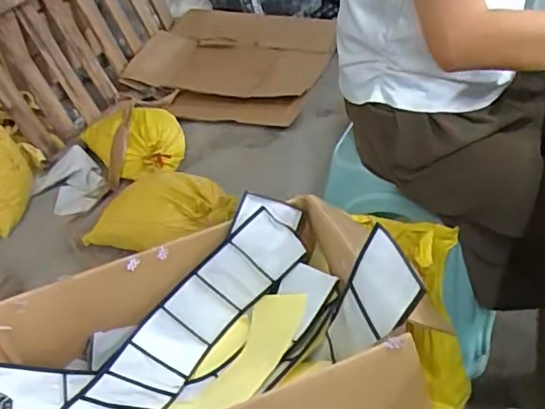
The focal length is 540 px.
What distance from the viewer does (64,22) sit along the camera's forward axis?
2.20 metres

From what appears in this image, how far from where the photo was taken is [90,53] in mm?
2299

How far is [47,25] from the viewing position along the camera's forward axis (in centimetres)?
212.1

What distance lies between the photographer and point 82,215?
66.22 inches

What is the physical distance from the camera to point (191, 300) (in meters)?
0.74

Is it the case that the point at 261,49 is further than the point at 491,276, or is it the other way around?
the point at 261,49

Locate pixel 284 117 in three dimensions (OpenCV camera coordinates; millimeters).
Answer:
(45, -327, 2034)

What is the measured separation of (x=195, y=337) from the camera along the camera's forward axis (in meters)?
0.75

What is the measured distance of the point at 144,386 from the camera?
0.65 meters

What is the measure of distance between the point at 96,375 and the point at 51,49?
71.21 inches

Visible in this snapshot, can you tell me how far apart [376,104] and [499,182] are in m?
0.22

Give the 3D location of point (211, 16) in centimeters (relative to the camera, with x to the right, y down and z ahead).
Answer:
(-28.6, -88.6, 255.9)

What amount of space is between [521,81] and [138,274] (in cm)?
72.4

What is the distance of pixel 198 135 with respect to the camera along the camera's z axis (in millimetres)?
1993

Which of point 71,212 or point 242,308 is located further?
point 71,212

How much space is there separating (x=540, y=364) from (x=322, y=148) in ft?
3.21

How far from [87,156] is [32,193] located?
0.23 metres

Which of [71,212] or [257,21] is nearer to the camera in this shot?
[71,212]

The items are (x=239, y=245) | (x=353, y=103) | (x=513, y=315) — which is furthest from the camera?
(x=513, y=315)

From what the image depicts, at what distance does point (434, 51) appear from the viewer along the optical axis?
0.68 m

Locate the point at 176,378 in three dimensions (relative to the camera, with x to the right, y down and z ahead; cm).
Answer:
(-12.1, 21.8, 68.2)

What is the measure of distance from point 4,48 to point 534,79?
70.30 inches

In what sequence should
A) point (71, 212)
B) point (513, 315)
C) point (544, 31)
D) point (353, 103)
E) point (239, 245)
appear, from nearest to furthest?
point (544, 31)
point (239, 245)
point (353, 103)
point (513, 315)
point (71, 212)
